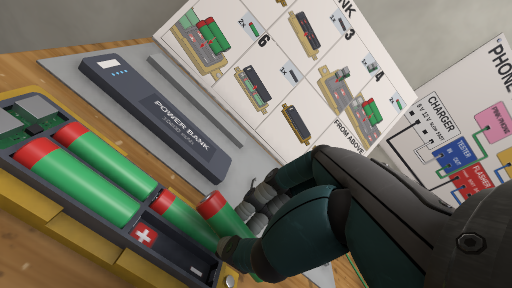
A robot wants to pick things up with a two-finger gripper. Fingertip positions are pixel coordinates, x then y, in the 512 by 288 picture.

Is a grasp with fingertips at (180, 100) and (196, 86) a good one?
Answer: Yes

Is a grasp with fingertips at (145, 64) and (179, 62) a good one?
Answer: No

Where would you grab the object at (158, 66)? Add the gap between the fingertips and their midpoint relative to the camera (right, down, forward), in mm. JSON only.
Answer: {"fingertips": [[195, 115], [213, 101]], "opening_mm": 68, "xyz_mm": [-72, -52, 314]}

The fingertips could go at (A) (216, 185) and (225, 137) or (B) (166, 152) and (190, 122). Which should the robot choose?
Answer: B

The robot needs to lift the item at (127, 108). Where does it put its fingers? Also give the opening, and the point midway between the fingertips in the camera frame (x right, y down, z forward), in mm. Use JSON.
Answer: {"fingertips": [[124, 130], [173, 99]], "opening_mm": 90, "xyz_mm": [-107, -33, 229]}

